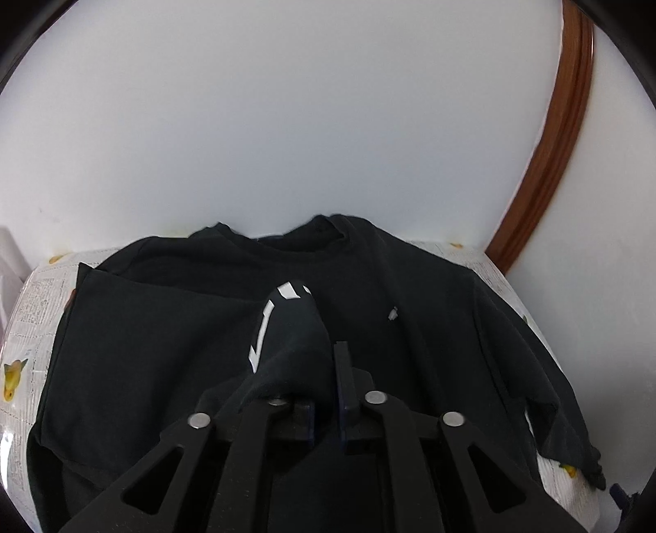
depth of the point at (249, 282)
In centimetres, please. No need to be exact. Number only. 27
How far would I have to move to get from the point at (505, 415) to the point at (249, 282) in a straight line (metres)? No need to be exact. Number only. 0.33
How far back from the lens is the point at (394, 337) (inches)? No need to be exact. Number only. 10
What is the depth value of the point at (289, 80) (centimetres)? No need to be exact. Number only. 23
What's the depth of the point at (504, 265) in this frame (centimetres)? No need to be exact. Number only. 51
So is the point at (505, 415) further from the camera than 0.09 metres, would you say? Yes
